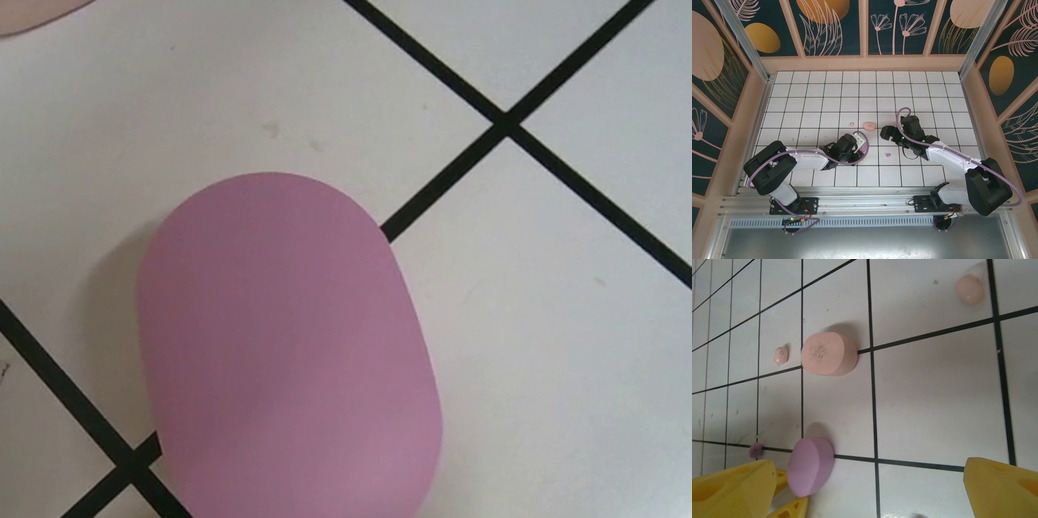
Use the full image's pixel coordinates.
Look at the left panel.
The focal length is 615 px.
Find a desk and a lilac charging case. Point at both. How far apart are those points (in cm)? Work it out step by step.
Desk: at (604, 331), depth ~ 11.3 cm
Lilac charging case: at (288, 367), depth ~ 8.7 cm
Difference in the image plane ~ 5.9 cm
Depth difference = 11.3 - 8.7 = 2.6 cm
Distance = sqrt(difference in the image plane**2 + depth difference**2) = sqrt(5.9**2 + 2.6**2) = 6.4 cm
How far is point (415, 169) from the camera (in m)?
0.12
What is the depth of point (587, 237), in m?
0.12
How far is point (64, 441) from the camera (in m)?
0.11
